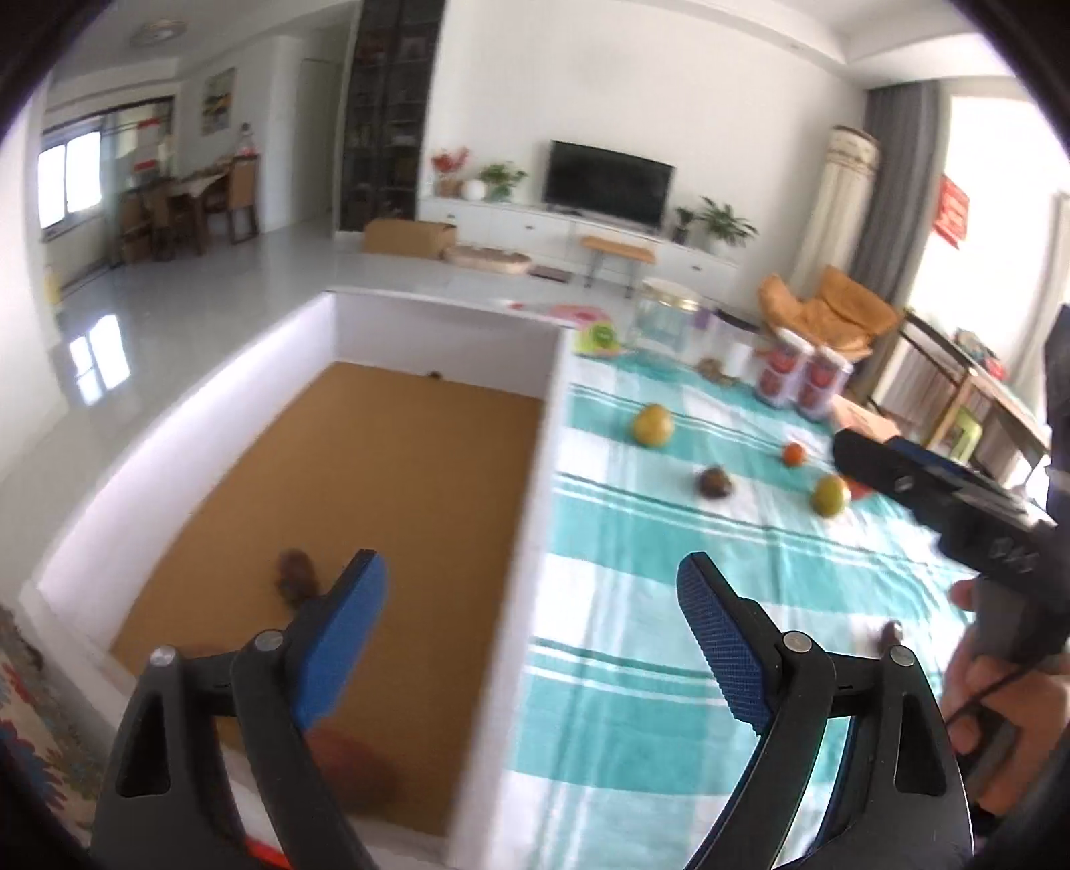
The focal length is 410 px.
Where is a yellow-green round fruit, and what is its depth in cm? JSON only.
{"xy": [652, 427], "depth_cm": 43.9}
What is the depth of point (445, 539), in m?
0.32
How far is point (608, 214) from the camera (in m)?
2.57
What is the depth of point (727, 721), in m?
0.22
